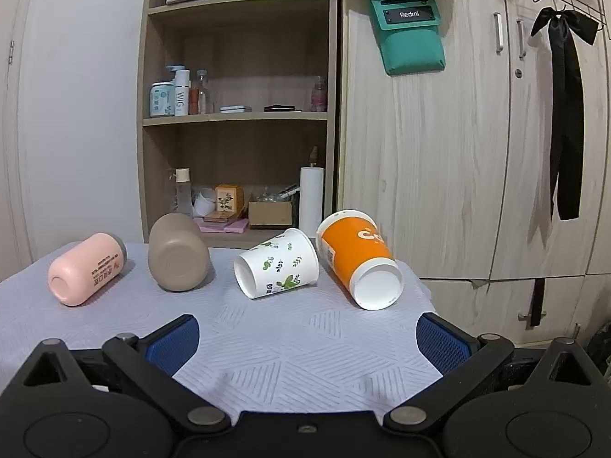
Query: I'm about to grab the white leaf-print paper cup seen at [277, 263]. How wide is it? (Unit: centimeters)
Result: roughly 6.0 centimeters
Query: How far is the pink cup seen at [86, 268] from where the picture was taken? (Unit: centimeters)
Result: roughly 32.2 centimeters
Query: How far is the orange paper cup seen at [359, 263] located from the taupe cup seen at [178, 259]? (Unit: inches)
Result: roughly 7.9 inches
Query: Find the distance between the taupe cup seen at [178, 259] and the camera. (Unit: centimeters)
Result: roughly 36.3 centimeters
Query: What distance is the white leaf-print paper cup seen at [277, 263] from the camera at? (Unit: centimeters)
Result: roughly 36.6 centimeters
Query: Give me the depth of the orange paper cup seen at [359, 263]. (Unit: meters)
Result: roughly 0.356 meters
